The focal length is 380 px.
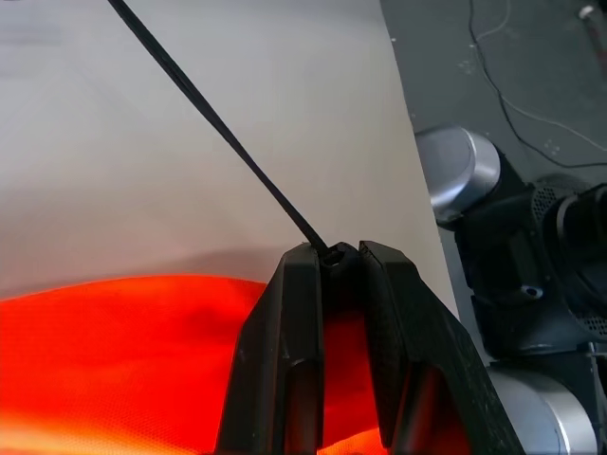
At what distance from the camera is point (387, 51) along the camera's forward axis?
0.673 ft

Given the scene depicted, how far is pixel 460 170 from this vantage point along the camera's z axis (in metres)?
0.342

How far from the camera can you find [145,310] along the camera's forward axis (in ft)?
0.351

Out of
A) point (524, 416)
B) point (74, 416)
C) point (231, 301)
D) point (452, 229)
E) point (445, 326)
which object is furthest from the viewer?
point (452, 229)

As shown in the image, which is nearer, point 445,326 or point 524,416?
point 445,326

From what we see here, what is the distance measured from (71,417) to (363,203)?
120 mm

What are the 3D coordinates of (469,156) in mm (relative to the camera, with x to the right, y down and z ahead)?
(152, -67, 341)

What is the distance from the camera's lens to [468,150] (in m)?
0.345

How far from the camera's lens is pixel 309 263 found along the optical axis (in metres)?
0.080

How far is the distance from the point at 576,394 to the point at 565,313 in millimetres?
55

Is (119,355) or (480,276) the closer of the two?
(119,355)

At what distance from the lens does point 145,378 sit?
0.098m

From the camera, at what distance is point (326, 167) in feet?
0.520

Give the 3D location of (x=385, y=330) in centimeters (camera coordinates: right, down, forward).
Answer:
(1.6, 1.9, 7.0)

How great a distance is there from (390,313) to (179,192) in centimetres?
9.1

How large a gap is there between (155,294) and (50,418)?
0.124 ft

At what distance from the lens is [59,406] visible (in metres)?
0.091
